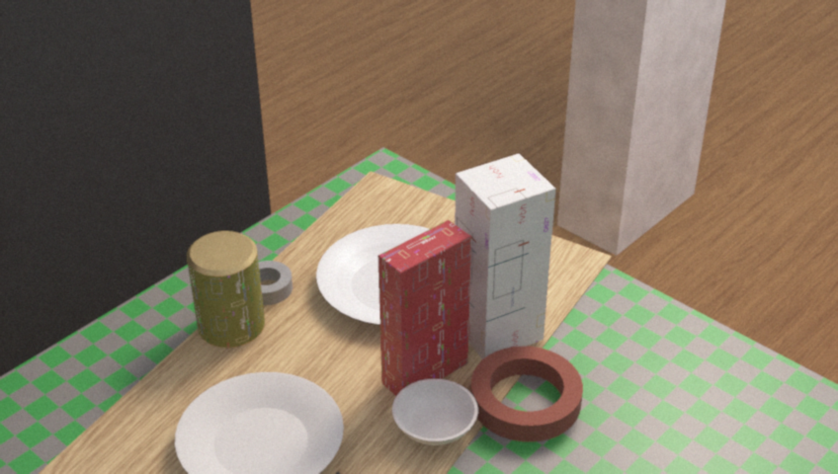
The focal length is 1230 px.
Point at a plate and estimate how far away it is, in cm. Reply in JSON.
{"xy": [260, 427], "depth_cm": 124.6}
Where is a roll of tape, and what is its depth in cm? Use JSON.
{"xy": [527, 420], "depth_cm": 122.5}
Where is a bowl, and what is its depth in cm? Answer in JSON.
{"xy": [435, 411], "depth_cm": 126.2}
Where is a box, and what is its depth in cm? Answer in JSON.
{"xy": [424, 306], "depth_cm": 122.1}
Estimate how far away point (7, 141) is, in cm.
151.9
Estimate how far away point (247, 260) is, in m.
1.289
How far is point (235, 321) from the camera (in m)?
1.317
